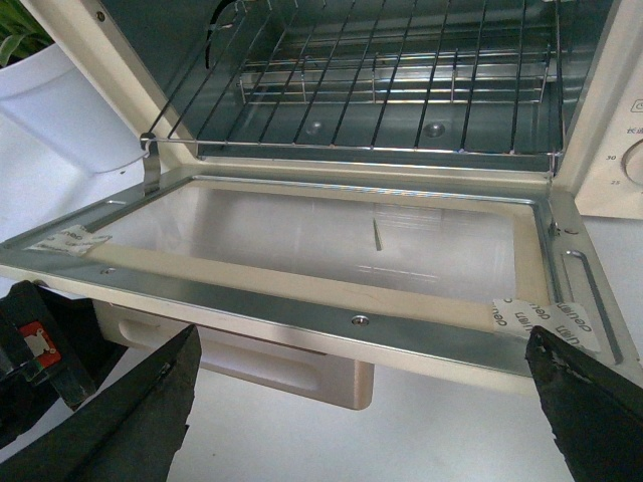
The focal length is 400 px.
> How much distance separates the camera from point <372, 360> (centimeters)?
Around 13.3 cm.
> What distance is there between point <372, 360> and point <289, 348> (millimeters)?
Around 40 mm.
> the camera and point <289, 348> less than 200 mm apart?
Yes.
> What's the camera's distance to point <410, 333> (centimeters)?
Around 13.5 cm.
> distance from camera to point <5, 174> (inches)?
Around 17.9 in.
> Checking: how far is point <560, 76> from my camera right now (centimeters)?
Around 23.7 cm.
